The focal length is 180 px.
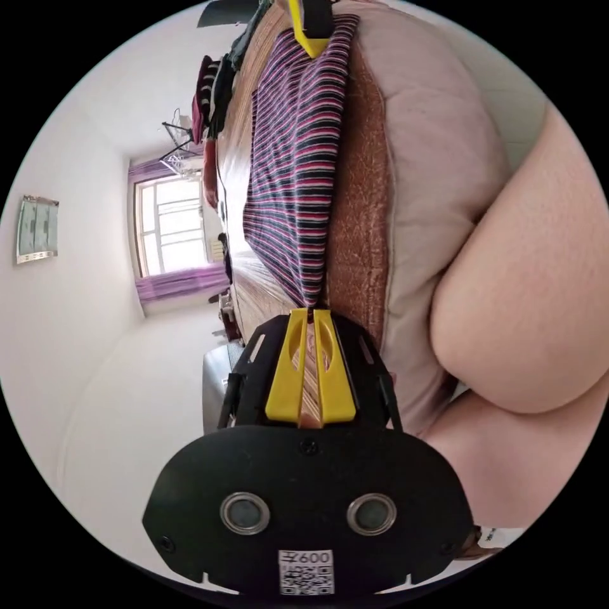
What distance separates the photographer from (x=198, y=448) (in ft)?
0.136

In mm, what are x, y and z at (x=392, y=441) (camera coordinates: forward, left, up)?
(46, -28, -43)

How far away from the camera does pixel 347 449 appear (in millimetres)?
45

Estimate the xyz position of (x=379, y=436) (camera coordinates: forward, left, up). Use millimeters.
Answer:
(48, -23, -42)

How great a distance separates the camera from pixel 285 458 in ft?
0.139

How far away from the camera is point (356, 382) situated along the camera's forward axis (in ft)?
0.248

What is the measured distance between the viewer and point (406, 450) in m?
0.043

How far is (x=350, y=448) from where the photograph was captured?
0.045 metres

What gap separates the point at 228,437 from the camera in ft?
0.152

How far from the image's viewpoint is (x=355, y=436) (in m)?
0.049

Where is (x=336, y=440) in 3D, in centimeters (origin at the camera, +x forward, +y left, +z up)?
(4.7, -0.9, -4.1)

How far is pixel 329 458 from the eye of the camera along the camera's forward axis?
0.140 ft
